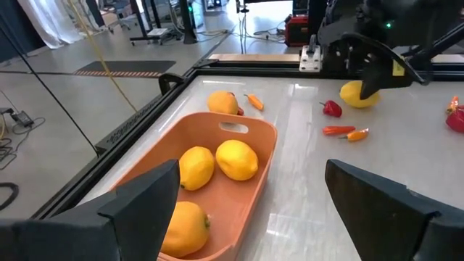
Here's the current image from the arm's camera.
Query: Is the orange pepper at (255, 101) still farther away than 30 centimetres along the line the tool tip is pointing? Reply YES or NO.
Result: YES.
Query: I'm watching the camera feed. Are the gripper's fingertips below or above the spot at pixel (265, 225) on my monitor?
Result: Above.
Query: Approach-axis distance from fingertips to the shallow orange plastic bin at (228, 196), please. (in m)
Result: About 0.174 metres.
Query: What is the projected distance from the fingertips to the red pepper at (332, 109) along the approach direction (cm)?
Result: About 33.0 centimetres.
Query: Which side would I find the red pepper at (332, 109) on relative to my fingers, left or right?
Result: Right.
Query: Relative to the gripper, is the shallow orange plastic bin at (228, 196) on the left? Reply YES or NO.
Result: YES.
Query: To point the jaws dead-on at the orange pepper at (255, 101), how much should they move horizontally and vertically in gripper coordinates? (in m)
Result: 0.034 metres to the right, 0.054 metres down.
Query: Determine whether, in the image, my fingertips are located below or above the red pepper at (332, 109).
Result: Below.
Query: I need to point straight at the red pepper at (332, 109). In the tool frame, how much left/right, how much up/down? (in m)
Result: 0.172 metres to the right, 0.054 metres down.
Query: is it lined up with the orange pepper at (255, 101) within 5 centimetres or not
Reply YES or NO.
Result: NO.
